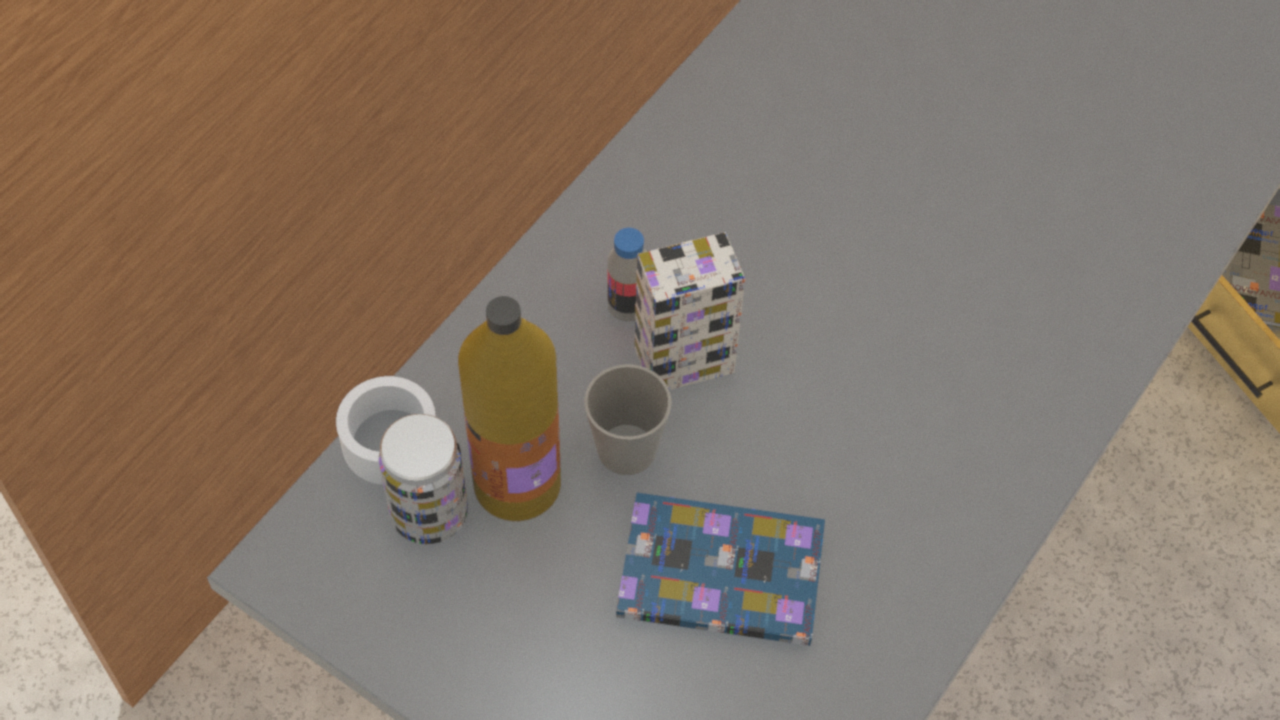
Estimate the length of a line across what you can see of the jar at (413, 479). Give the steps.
Physical size ~ 7.4 cm
Edge pixels: (384, 484), (463, 473)
Size in pixels = sqrt((463 - 384)**2 + (484 - 473)**2) = 80 px
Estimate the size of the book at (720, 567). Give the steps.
Physical size ~ 18.6 cm
Edge pixels: (626, 554), (817, 582)
Size in pixels = sqrt((817 - 626)**2 + (582 - 554)**2) = 193 px
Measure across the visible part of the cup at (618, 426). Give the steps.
Physical size ~ 10.6 cm
Edge pixels: (606, 466), (639, 366)
Size in pixels = sqrt((639 - 606)**2 + (466 - 366)**2) = 105 px
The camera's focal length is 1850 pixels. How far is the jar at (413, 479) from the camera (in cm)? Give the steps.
Distance = focal length * physical size / size in pixels = 1850 * 7.4 / 80 = 171.1 cm
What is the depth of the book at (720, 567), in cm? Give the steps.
Distance = focal length * physical size / size in pixels = 1850 * 18.6 / 193 = 178.3 cm
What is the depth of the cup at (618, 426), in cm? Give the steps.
Distance = focal length * physical size / size in pixels = 1850 * 10.6 / 105 = 186.8 cm
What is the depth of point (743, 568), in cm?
178.9
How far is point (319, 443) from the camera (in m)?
2.633
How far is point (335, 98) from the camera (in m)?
2.180
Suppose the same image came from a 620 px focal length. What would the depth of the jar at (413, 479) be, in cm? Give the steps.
Distance = focal length * physical size / size in pixels = 620 * 7.4 / 80 = 57.4 cm
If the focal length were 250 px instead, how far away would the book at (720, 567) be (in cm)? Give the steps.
Distance = focal length * physical size / size in pixels = 250 * 18.6 / 193 = 24.1 cm
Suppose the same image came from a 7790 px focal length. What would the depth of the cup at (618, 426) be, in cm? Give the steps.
Distance = focal length * physical size / size in pixels = 7790 * 10.6 / 105 = 786.4 cm
